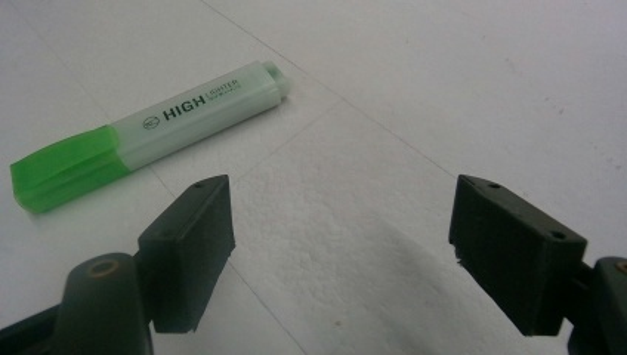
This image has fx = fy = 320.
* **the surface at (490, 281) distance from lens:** 79 millimeters
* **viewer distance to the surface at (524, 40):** 189 millimeters
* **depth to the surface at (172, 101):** 145 millimeters
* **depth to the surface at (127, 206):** 134 millimeters
